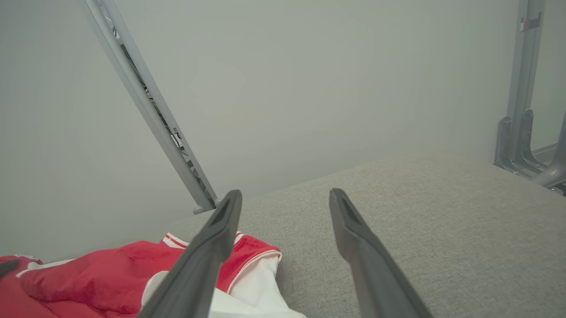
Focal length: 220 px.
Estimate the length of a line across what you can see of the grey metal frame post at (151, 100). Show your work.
Actual size: about 7.1 cm
Edge pixels: (138, 108), (161, 95)
Size in pixels = sqrt((161 - 138)^2 + (108 - 95)^2) = 26 px
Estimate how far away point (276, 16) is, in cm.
51.2
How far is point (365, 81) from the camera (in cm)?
57.9
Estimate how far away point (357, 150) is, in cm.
66.1
